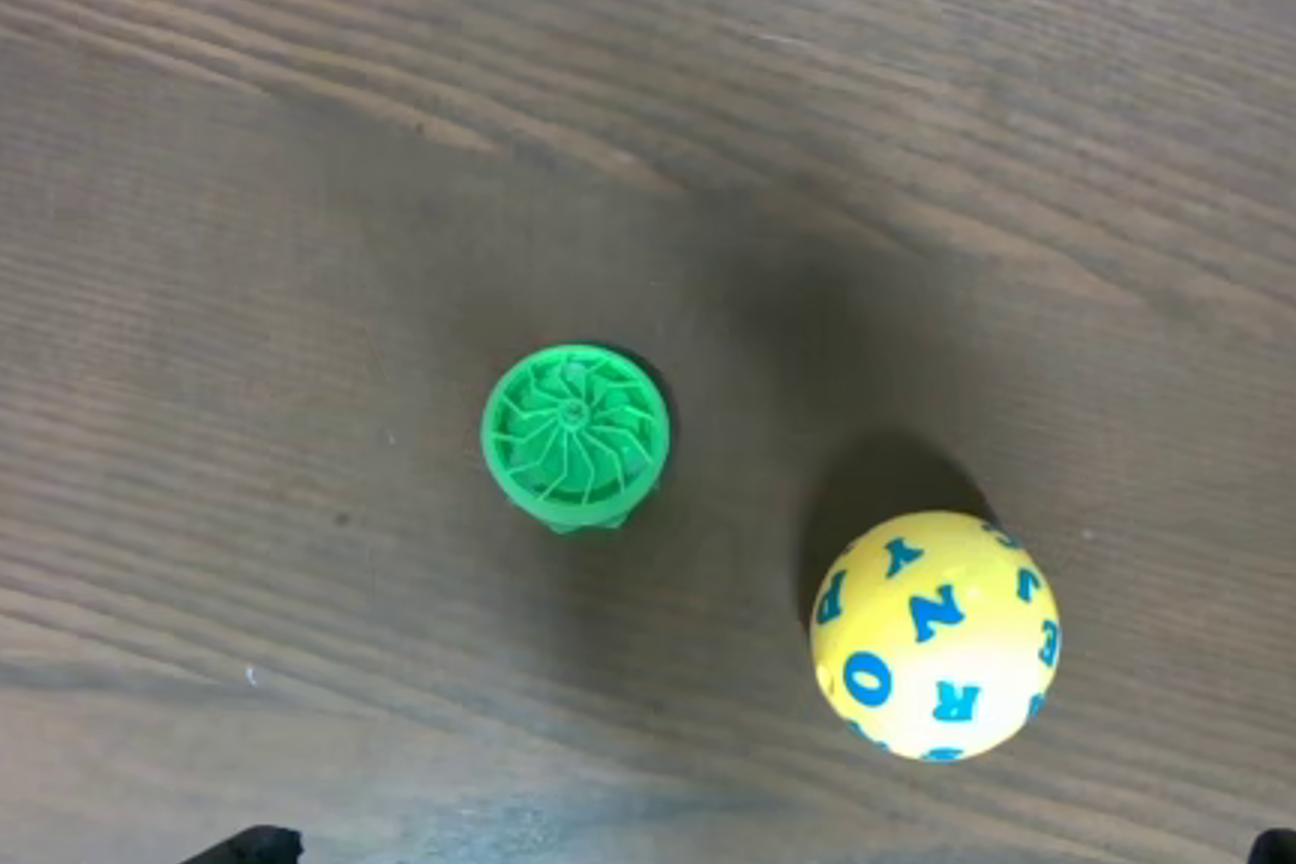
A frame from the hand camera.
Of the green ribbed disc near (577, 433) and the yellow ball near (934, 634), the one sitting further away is the green ribbed disc.
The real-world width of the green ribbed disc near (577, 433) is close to 2.1 in.
